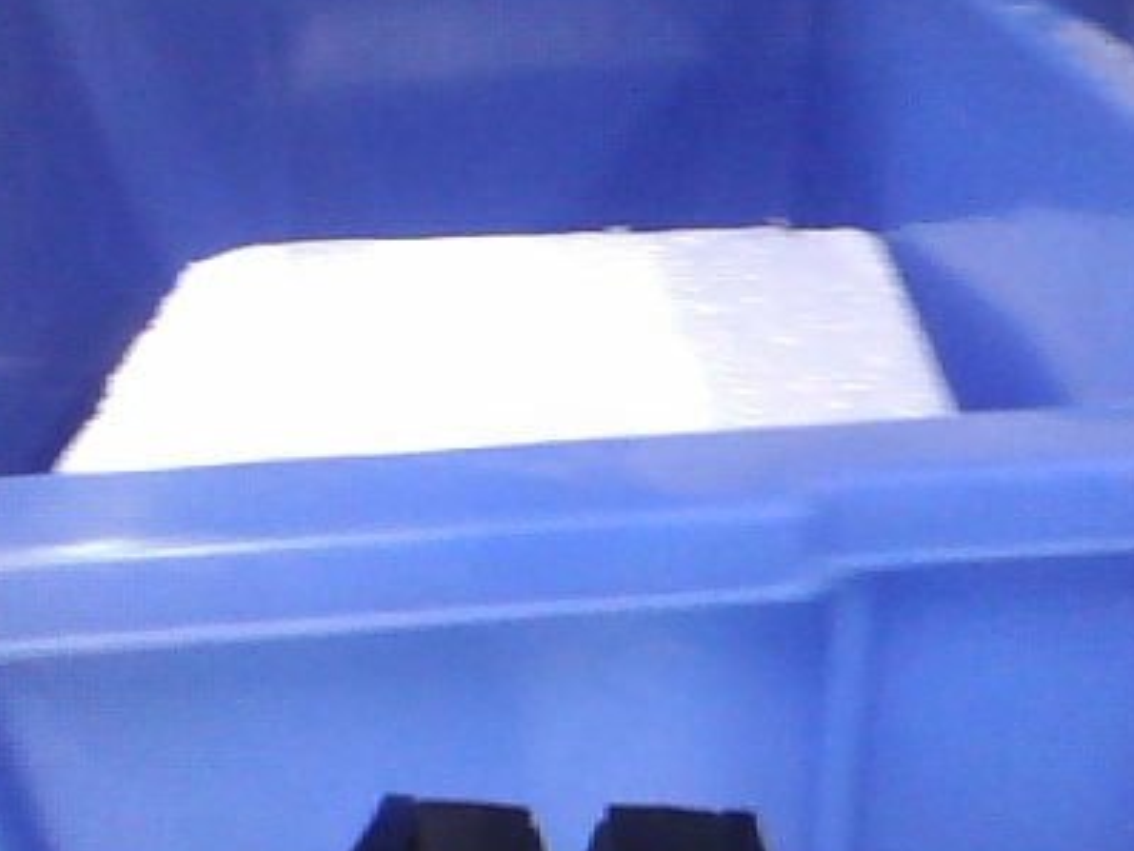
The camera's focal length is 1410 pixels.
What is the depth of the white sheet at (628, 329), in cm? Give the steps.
Actual size ~ 24.3 cm
Opposite edges: (117, 362), (912, 311)
Size in pixels = sqrt((912 - 117)**2 + (362 - 311)**2) = 797 px
Distance from the camera = focal length * actual size / size in pixels = 1410 * 24.3 / 797 = 43.0 cm
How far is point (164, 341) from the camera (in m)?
0.436
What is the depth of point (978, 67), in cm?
39.4
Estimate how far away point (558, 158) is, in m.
0.612
